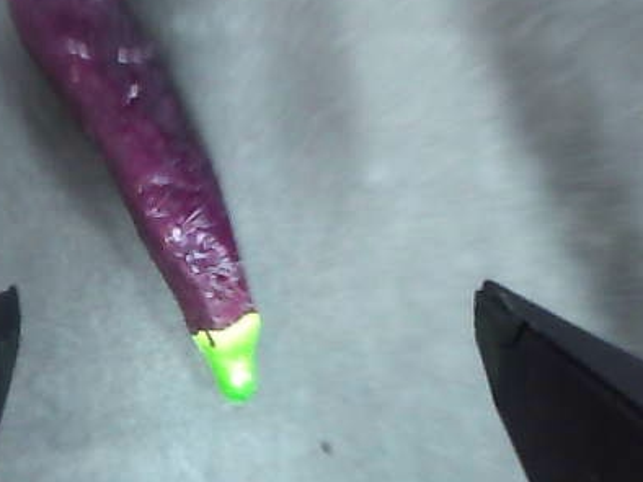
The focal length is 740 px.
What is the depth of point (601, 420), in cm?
9.5
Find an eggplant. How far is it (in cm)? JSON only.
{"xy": [137, 149], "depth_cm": 24.8}
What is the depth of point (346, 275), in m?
0.29
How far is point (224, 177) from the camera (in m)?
0.29
